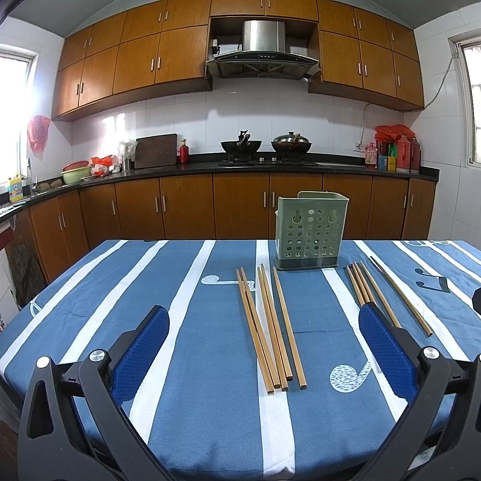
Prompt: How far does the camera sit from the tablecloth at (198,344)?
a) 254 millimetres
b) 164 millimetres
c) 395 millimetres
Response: a

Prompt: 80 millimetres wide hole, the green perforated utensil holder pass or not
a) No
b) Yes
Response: a

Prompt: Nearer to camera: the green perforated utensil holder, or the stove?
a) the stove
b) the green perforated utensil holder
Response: b

